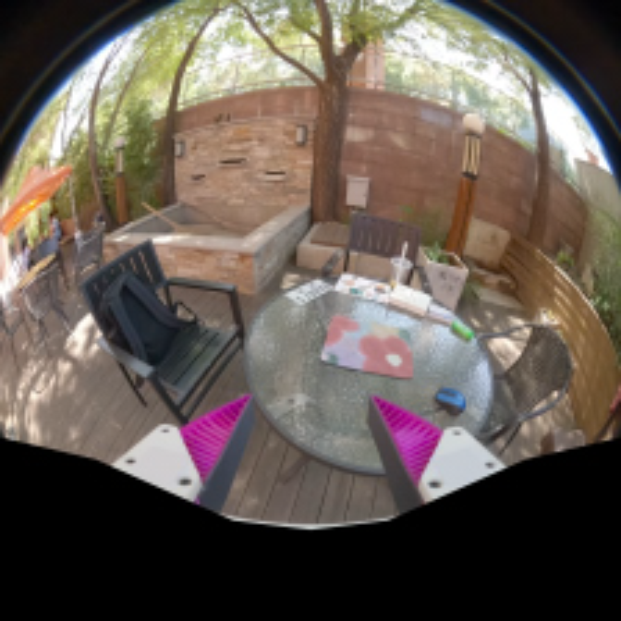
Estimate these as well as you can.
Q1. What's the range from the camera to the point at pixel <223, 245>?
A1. 1.97 metres.

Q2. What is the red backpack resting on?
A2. The backpack is black, not red, and it is resting on a dark slatted armchair.

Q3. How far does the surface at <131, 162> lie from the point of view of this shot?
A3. 2.55 metres.

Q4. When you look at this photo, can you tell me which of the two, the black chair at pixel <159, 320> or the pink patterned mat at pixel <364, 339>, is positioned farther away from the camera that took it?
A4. The black chair.

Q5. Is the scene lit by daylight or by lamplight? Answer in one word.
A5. Daylight

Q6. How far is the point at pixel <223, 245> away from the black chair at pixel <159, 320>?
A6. 1.18 metres.

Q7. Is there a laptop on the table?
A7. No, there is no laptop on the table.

